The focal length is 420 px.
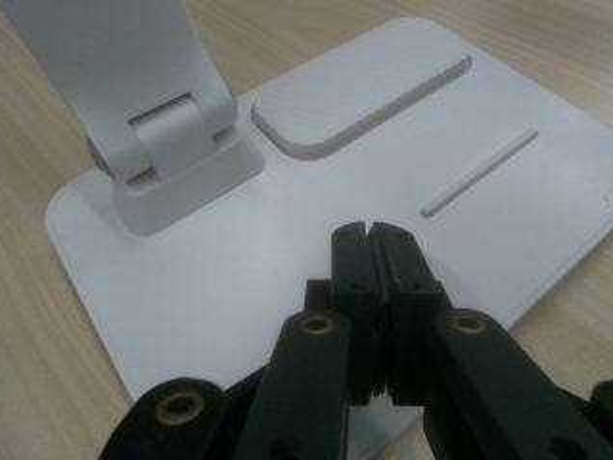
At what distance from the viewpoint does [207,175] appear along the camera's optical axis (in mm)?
127

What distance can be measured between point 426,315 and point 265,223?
0.07 meters

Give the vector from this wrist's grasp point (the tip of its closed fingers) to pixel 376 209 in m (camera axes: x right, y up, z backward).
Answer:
(0.006, 0.013, -0.015)

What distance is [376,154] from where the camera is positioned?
13.8 centimetres

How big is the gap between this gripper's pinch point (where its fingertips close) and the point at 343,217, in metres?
0.02

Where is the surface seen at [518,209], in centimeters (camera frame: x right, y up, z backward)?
(6.5, 0.6, -12.3)

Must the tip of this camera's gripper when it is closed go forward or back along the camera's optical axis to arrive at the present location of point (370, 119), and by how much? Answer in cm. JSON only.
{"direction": "forward", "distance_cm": 3.2}

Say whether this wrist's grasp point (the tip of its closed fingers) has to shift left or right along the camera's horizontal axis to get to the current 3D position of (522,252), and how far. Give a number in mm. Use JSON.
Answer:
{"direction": "right", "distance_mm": 46}

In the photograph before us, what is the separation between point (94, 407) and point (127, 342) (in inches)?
0.93

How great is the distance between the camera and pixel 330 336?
2.56 inches

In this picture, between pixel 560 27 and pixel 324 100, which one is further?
pixel 560 27

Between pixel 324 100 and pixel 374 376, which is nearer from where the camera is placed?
pixel 374 376

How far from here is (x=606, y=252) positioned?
128mm

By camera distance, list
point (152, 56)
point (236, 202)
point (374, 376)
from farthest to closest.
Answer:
point (236, 202) → point (152, 56) → point (374, 376)

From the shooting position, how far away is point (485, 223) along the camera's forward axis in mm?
121

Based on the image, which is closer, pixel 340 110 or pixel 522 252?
pixel 522 252

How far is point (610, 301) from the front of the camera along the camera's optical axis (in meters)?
0.12

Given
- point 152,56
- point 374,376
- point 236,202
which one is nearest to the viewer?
point 374,376

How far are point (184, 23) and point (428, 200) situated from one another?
0.08 meters

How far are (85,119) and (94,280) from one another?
4.5 cm

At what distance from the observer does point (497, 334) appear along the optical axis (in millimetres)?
63

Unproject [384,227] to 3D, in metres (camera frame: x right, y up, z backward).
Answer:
(0.018, 0.001, -0.095)

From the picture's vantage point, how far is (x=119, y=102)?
107mm

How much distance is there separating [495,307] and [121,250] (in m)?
0.11

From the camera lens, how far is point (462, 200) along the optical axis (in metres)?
0.13

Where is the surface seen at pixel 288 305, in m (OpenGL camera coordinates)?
(-0.005, -0.020, -0.112)

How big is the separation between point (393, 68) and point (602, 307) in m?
0.11
